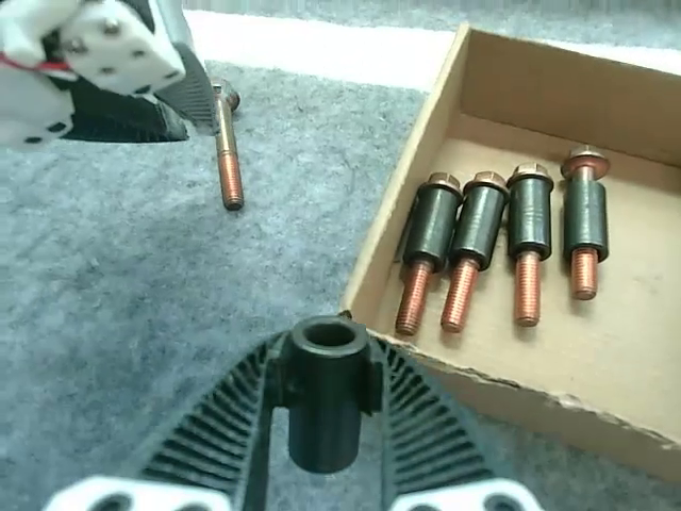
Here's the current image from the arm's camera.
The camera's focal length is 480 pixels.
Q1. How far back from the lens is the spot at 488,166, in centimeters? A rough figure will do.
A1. Approx. 24 cm

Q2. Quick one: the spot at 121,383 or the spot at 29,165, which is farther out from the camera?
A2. The spot at 29,165

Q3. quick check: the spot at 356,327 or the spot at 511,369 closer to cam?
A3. The spot at 356,327

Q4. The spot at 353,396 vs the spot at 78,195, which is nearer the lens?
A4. The spot at 353,396

